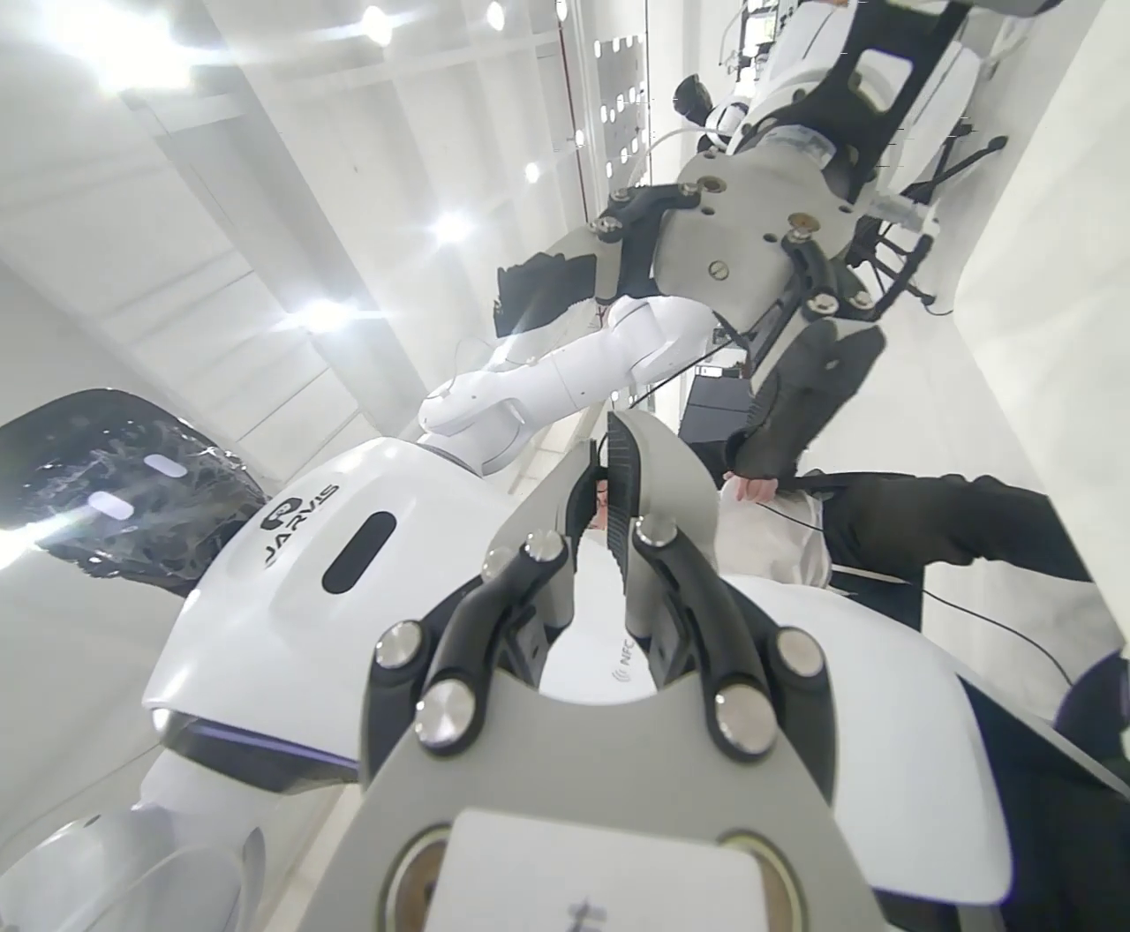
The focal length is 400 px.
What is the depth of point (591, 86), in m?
4.988
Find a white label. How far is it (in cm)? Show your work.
Pixel: (512, 872)
Edges: (441, 870), (759, 870)
Size in the image = 759 − 441 = 318 px
Real size ≈ 3.7 cm
Depth = focal length × real size / size in the image = 400 × 3.7 / 318 = 4.7 cm
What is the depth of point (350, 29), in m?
3.352
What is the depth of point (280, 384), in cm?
354.5
